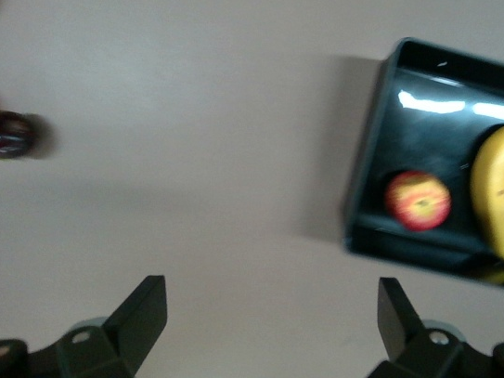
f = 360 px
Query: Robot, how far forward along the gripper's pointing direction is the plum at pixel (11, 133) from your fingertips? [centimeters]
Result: 27.5
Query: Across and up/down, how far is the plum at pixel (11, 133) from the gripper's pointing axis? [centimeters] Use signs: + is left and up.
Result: +33.3, +7.1
